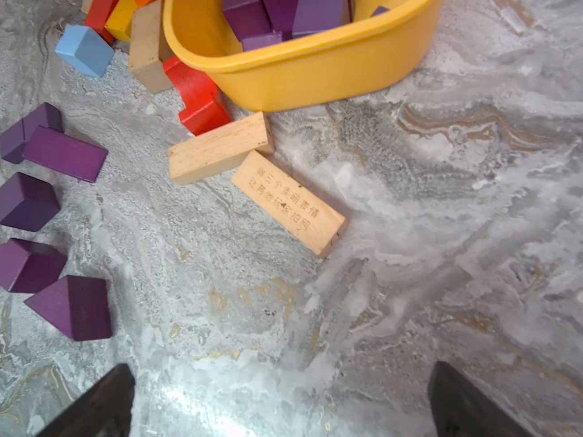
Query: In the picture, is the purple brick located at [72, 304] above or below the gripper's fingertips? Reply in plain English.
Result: The purple brick located at [72, 304] appears above the gripper's fingertips in the picture.
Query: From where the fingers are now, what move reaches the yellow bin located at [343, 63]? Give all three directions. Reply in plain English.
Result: Approximately 33mm to the right, 81mm up and 110mm forward.
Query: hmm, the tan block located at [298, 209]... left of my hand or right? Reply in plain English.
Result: I'm going with right.
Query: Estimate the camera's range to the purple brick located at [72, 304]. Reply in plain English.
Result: I'd say 193mm.
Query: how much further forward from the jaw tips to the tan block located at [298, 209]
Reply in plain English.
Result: 94mm forward.
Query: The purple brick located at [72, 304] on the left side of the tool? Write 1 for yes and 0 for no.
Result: 1
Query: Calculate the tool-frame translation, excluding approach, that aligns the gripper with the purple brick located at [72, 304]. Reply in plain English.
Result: Aligning the claw with the purple brick located at [72, 304] in gripper coordinates takes 132mm to the left and 49mm down.
